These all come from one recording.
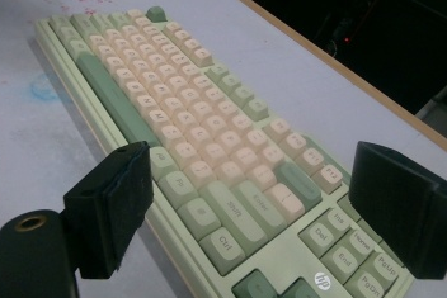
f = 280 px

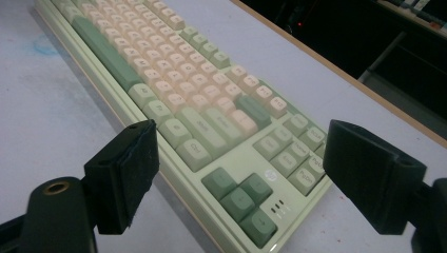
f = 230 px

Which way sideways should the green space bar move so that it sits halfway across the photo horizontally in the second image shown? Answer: right
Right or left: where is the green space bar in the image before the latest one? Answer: left
